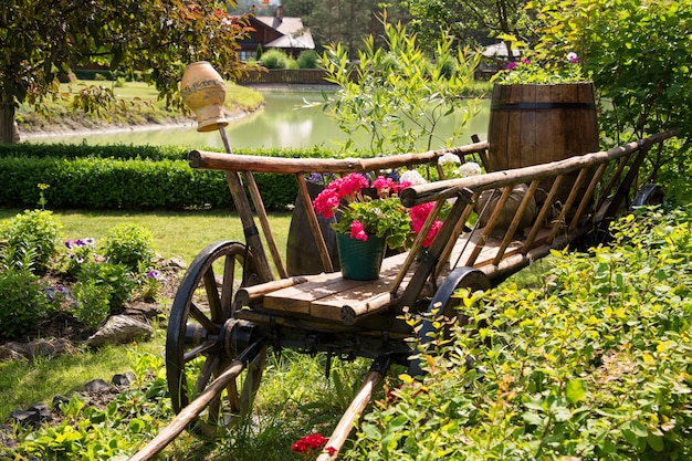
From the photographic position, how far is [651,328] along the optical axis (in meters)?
2.23

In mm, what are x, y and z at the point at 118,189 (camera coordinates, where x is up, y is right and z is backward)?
(566, -3145, -10688)

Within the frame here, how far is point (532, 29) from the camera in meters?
11.0

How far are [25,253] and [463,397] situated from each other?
14.7 ft

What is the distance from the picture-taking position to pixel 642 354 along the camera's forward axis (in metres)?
1.95

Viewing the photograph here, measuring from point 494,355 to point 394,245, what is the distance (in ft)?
4.57

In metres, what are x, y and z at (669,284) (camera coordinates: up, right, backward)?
(-0.18, 1.09, -2.61)

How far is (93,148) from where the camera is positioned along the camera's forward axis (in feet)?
42.3

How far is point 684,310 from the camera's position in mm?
2318

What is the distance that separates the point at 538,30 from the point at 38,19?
626cm

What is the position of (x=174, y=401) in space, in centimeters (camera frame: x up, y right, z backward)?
(-70, -70, -314)

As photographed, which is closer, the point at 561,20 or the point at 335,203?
the point at 335,203

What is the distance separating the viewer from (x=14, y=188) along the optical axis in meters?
10.7

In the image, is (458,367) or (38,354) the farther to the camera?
(38,354)

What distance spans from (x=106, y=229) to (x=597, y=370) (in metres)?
8.02

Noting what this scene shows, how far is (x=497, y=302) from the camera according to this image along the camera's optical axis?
2.41 m

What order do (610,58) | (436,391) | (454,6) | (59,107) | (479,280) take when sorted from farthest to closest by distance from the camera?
(59,107) → (454,6) → (610,58) → (479,280) → (436,391)

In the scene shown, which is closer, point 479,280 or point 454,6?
point 479,280

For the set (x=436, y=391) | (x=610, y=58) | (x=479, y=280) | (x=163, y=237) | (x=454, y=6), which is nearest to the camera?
(x=436, y=391)

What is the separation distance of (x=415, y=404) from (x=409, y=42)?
473 cm

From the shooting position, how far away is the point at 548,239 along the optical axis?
4422mm

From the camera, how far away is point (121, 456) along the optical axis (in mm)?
2988

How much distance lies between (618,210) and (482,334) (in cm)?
371
